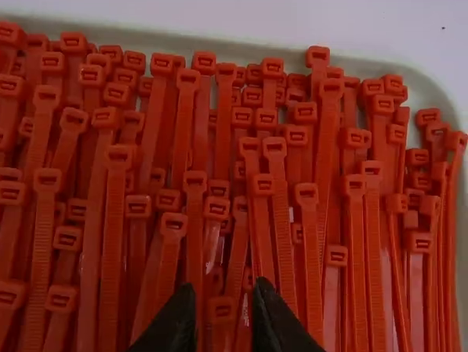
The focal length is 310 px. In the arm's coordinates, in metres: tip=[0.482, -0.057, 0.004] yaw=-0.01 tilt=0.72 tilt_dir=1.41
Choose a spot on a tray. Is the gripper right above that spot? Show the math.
Tray: pixel (418, 71)
Going straight down, the gripper lands at: (220, 292)
Offset right in the image ~ 0.094 m
Offset up in the image ~ 0.096 m
Image right, in the arm's axes = (cos(yaw), sin(yaw)) = (cos(-0.01), sin(-0.01)) = (1.000, -0.010)
Image up, in the arm's axes = (-sin(yaw), cos(yaw)) = (0.010, 1.000)
Move = offset right * image right + offset up * image up = 0.094 * (1.000, -0.010) + 0.096 * (0.010, 1.000) = (0.095, 0.095) m
Target = tip + move = (0.482, -0.057) + (0.095, 0.095) = (0.577, 0.038) m
Distance to move = sqrt(0.095**2 + 0.095**2) = 0.134 m
Lined up (within 0.02 m)? 0.134 >= 0.02, so no
